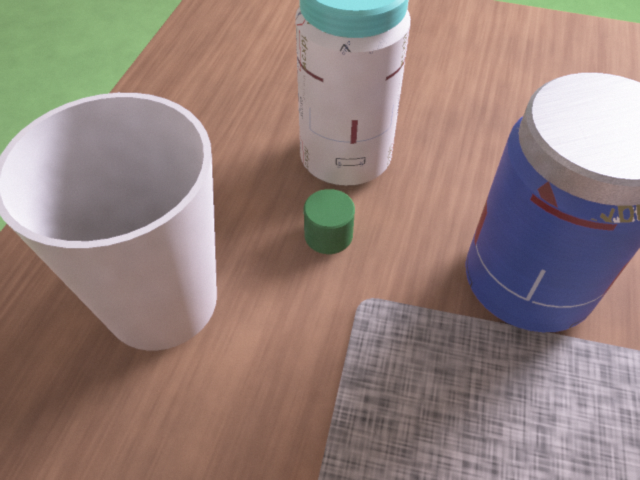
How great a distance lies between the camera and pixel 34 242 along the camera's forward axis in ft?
0.71

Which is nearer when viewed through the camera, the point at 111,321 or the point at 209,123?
the point at 111,321

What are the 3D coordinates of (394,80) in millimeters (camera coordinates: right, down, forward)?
(40, -86, 316)

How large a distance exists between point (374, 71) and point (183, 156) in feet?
0.35

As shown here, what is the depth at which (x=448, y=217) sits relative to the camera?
0.36 meters

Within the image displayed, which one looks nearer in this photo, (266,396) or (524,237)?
(524,237)

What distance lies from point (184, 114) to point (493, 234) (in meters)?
0.15

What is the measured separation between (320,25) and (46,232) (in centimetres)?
16.1

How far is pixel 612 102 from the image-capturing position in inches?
9.58

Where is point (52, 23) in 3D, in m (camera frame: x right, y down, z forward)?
(-0.809, -0.654, 1.771)

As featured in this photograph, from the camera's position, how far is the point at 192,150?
0.26 m

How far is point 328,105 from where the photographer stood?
320 mm

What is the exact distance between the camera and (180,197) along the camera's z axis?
29.8cm

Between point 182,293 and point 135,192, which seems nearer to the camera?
point 182,293

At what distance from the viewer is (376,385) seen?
0.959 feet

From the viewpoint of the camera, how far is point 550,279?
267mm

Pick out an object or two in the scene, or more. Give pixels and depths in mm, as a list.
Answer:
- cup (115,192): 296 mm

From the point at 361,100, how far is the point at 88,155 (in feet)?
0.46
